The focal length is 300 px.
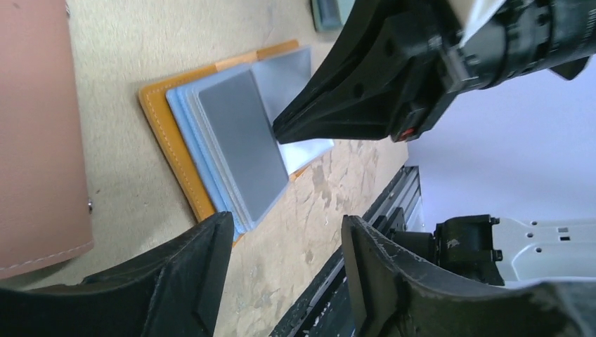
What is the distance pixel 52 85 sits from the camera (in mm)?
101

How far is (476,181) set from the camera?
2.107 feet

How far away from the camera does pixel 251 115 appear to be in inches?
7.79

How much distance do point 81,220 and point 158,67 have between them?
8.6cm

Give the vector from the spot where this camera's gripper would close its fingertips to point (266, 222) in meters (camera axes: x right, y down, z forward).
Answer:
(-0.019, 0.015, 0.079)

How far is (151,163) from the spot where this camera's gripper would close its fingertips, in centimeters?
7.3

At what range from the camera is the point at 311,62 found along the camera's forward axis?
299 mm

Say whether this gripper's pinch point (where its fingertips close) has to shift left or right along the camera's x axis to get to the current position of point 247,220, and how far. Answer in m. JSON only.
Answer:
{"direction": "left", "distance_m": 0.027}

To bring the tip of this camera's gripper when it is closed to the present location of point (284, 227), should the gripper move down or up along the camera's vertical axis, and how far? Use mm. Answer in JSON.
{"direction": "down", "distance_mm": 22}

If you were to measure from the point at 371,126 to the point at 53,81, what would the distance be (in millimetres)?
177

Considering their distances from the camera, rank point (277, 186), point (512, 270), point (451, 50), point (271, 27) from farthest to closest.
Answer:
point (512, 270)
point (271, 27)
point (277, 186)
point (451, 50)

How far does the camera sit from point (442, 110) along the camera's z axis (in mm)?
176

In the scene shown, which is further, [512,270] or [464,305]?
[512,270]

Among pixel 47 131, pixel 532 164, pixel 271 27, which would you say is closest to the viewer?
pixel 47 131

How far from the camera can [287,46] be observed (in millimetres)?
255

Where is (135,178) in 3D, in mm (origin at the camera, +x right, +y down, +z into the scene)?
(-79, 4, 143)

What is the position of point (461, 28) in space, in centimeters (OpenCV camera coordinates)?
(7.0, -6.2, 13.1)

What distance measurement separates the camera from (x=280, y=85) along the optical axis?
228mm

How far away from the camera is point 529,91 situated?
1.797 ft

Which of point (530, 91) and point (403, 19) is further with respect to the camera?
point (530, 91)

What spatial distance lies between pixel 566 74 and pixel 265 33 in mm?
212

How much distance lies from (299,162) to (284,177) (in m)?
0.028

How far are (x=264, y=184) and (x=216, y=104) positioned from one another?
0.063 m

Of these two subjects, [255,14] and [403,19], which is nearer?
[403,19]

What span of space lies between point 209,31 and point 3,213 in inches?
5.58

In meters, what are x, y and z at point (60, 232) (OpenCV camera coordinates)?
(-0.080, 0.021, 0.100)

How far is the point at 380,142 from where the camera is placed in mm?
484
